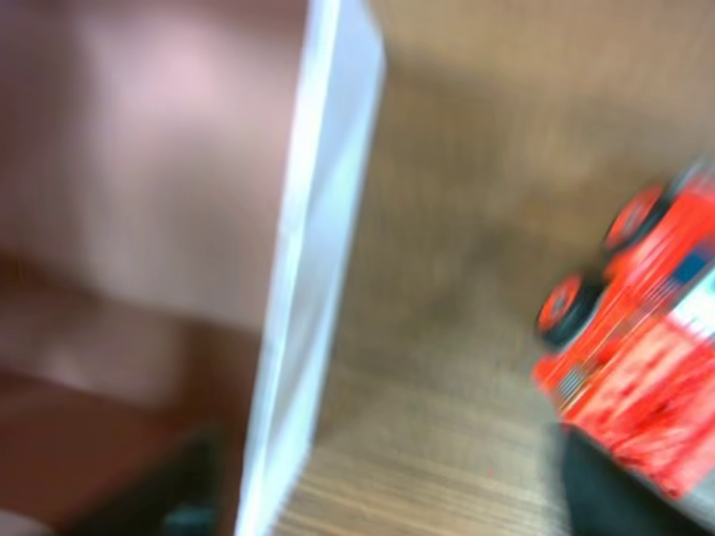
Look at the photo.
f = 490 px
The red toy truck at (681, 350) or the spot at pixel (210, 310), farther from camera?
the spot at pixel (210, 310)
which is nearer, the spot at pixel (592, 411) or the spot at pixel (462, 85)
the spot at pixel (592, 411)
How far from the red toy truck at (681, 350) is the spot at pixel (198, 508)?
135 millimetres
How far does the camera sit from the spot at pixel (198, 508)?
85 millimetres
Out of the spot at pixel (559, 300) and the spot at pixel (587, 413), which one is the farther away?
the spot at pixel (559, 300)
